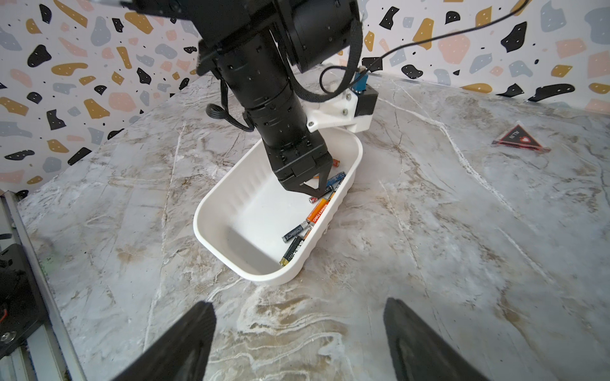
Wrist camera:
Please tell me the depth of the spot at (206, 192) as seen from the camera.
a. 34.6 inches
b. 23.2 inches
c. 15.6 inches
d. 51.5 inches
c.
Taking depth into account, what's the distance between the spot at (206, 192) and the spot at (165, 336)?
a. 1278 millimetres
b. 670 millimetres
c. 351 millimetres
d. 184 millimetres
c.
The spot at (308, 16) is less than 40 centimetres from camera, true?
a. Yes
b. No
a.
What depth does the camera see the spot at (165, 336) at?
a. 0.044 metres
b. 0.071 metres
b.
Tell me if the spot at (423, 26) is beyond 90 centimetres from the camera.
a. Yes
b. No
b.
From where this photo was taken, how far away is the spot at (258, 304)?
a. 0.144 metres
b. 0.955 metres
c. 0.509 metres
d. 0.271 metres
d.
